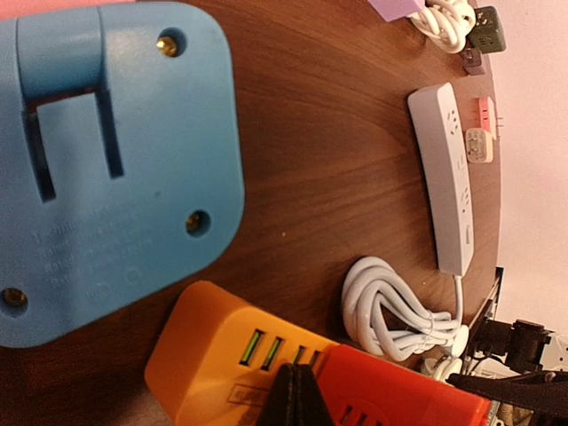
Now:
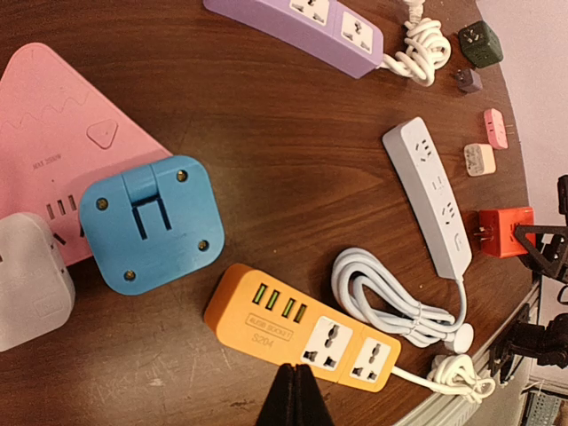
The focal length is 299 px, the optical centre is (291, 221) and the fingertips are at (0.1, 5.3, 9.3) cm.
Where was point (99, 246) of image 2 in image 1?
out of view
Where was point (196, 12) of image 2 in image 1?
out of view
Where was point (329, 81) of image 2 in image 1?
[360, 12]
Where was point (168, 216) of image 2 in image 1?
[118, 142]
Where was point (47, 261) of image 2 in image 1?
out of view
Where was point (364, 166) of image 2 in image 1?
[389, 128]
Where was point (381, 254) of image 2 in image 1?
[395, 244]
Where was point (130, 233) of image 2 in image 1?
[13, 181]
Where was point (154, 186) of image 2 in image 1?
[96, 60]
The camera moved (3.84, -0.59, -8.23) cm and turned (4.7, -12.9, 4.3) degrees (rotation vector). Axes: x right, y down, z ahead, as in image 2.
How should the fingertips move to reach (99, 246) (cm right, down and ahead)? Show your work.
Match in image 1: out of view, so can't triangulate
Depth by eye ≈ 11.5 cm
Right of the camera ≈ -8.6 cm
Down from the camera ≈ 1.1 cm
From the fingertips = (right, down, depth) - fingertips = (-8.6, 1.1, 11.5) - (0.1, 5.3, 9.3) = (-8.7, -4.2, 2.2) cm
Between the fingers? no
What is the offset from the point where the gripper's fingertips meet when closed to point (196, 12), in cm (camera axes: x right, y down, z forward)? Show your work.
Match in image 1: out of view, so can't triangulate
Depth by eye ≈ 18.3 cm
Right of the camera ≈ -7.3 cm
Down from the camera ≈ -16.0 cm
From the fingertips = (right, down, depth) - fingertips = (-7.3, -16.0, 18.3) - (0.1, 5.3, 9.3) = (-7.4, -21.3, 9.0) cm
Between the fingers? no
